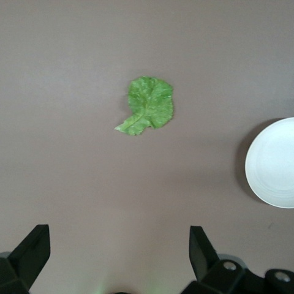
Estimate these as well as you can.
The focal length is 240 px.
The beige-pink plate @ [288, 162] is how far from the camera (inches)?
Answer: around 24.0 in
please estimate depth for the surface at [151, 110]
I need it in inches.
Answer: around 23.5 in
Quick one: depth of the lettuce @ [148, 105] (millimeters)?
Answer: around 595 mm
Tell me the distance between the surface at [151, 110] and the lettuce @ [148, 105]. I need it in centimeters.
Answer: around 1.5 cm
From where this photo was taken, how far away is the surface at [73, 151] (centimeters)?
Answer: around 62.6 cm
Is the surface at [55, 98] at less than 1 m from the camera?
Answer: yep
